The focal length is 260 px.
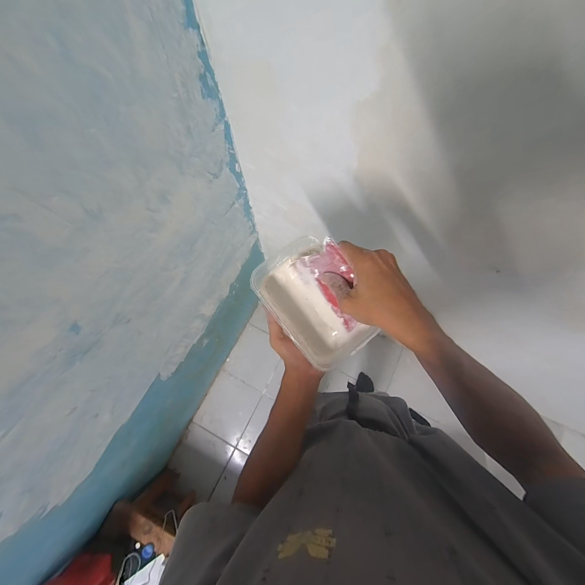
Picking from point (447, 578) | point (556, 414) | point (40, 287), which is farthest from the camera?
point (556, 414)

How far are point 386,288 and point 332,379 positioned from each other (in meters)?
1.356

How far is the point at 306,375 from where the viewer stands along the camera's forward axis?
1.260ft

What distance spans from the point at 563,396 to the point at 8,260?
2322mm

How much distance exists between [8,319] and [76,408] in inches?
12.07

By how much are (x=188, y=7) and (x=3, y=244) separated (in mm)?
399

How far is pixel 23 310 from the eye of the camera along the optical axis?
360 mm

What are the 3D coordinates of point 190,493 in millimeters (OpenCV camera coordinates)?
(-504, 998, 1278)

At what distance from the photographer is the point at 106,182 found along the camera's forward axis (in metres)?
0.377

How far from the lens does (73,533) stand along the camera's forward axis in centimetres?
76.9

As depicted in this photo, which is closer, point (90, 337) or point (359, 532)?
point (359, 532)

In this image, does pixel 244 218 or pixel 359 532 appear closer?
pixel 359 532

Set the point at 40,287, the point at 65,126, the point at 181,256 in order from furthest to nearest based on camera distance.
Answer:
the point at 181,256 > the point at 40,287 > the point at 65,126

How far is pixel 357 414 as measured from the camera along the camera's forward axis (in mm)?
542

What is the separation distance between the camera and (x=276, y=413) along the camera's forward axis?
0.393 metres

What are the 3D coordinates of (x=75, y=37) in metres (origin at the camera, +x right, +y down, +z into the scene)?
(-0.229, -0.269, 0.272)

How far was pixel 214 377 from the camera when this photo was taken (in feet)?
4.895

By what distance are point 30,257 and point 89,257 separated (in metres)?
0.078

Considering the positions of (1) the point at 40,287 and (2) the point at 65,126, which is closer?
(2) the point at 65,126

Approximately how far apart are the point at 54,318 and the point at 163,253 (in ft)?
0.736

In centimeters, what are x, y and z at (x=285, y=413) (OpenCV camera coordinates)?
(-1.1, 18.2, 38.6)

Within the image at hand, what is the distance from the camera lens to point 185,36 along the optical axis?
380mm

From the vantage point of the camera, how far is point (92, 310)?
1.523ft
